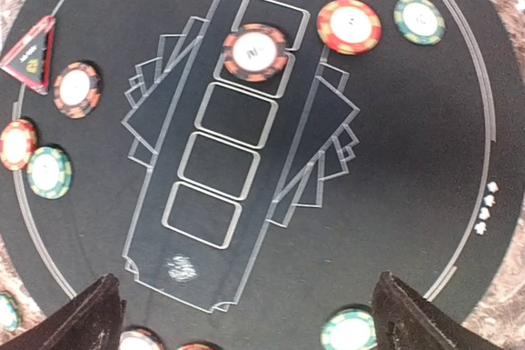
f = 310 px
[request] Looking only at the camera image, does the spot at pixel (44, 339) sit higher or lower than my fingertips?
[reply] The spot at pixel (44, 339) is lower in the camera image.
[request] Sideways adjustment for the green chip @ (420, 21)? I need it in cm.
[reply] Should be 12.8 centimeters to the right.
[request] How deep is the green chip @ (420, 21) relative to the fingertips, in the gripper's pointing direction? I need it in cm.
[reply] It's 15.3 centimeters.
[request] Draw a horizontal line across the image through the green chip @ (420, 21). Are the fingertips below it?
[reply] Yes.
